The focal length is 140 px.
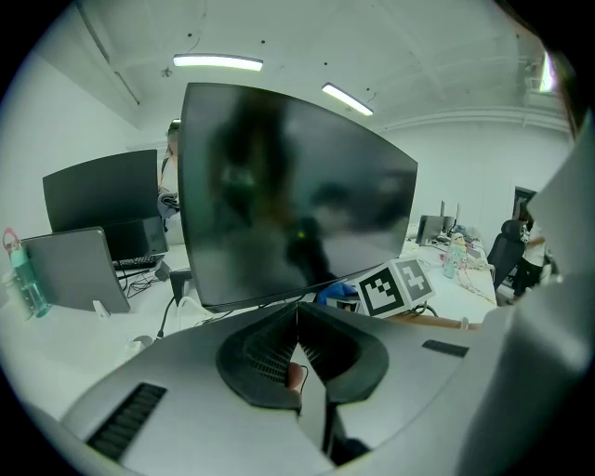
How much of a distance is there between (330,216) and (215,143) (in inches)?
8.45

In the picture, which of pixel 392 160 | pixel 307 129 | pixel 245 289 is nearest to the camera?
pixel 307 129

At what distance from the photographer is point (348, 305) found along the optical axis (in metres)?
0.22

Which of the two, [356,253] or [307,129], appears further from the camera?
[356,253]

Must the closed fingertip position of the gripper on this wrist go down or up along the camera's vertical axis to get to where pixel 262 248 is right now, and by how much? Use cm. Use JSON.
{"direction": "up", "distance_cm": 3.3}

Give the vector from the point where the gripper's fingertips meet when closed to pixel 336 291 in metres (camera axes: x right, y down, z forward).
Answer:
(0.078, 0.068, 0.177)

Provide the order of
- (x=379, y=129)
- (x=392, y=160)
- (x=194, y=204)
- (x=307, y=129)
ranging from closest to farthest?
(x=194, y=204) < (x=307, y=129) < (x=392, y=160) < (x=379, y=129)

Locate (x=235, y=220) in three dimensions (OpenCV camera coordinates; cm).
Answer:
(-8.5, -2.1, 18.7)

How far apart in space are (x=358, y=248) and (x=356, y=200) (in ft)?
0.39

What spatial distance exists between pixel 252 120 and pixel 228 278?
0.773ft

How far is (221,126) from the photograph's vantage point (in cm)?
14.0

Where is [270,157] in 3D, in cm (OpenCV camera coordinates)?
(-3.7, -10.9, 17.9)

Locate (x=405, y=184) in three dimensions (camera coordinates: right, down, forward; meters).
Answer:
(0.328, -0.154, 0.344)

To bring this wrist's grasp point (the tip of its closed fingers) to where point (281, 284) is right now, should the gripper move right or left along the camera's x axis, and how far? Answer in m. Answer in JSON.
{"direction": "left", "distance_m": 0.036}

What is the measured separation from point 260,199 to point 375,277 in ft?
0.62

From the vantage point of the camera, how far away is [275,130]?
16.9cm

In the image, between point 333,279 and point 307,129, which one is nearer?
point 307,129

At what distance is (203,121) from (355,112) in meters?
3.77

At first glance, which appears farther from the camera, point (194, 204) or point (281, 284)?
point (281, 284)

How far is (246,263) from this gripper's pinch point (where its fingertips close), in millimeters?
135

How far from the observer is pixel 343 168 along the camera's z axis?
23.5cm

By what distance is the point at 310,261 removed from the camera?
267 millimetres

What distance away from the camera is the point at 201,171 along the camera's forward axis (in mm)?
149

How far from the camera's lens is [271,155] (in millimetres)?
179

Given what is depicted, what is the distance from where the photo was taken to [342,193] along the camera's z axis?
25.0 centimetres

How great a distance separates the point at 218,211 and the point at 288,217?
104 mm

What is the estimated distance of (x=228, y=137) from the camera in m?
0.15
